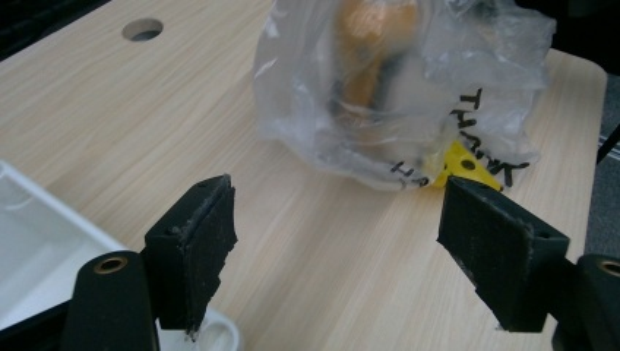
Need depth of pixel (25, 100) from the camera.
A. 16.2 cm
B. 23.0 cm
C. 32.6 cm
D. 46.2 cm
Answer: C
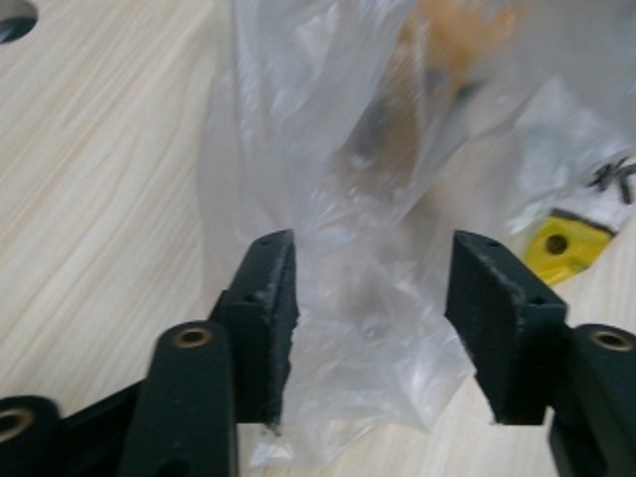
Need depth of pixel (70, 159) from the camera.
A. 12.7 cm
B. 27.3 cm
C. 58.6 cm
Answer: B
